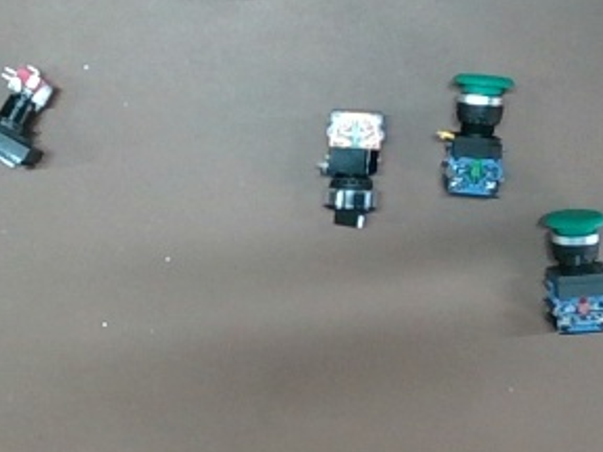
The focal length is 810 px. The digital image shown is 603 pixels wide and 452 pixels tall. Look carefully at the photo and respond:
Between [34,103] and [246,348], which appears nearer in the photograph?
[34,103]

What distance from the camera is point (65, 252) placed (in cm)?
57.0

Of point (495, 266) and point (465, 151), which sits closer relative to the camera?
point (465, 151)

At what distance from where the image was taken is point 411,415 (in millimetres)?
585

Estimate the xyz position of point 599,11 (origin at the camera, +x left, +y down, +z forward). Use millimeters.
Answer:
(-194, -141, 538)

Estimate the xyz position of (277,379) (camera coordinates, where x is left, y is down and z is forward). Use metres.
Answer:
(0.018, 0.109, 0.582)

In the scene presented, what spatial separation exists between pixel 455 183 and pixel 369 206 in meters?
0.057

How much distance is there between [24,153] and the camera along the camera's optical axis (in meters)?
0.534

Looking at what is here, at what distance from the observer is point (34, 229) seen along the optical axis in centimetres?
56.8

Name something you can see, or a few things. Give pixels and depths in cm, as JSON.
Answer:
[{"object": "green push buttons", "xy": [472, 134], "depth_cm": 53.5}]

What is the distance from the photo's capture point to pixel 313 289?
0.571 metres

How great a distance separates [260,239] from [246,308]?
0.167 feet

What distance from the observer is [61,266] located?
1.877ft

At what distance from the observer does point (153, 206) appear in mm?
563

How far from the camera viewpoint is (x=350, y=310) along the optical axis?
57.3 cm

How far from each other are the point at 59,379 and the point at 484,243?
318 millimetres

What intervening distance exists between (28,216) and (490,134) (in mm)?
324
